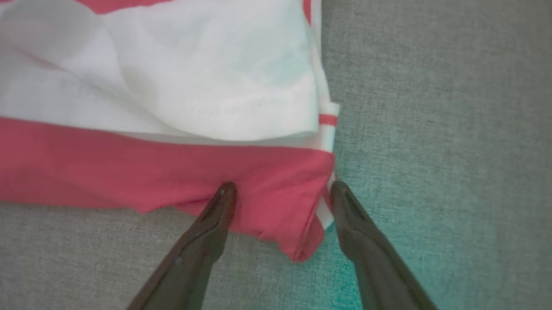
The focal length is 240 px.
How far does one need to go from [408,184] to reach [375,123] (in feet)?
0.100

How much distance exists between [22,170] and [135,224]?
1.91 inches

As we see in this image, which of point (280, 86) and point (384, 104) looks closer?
point (280, 86)

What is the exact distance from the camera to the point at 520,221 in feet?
0.323

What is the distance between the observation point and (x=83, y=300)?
101 mm

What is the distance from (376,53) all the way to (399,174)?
5.6 cm

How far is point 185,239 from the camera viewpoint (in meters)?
0.073

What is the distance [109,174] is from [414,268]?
133 millimetres

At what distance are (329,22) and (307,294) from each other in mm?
122

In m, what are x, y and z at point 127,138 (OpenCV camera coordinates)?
(-0.056, -0.006, 0.090)

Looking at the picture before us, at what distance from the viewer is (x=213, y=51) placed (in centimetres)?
8.8

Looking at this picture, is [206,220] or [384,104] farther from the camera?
[384,104]

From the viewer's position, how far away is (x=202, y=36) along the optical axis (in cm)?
8.9

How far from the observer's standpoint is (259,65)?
0.283ft

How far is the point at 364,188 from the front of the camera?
0.101 m

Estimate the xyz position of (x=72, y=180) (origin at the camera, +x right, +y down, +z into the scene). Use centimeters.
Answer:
(-8.1, 1.0, 9.3)

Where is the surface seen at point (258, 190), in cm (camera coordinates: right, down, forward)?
(-0.7, 1.4, 9.4)

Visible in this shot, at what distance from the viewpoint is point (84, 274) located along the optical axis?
0.101 metres

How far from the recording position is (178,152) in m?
0.091

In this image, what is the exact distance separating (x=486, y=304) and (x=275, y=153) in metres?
0.115
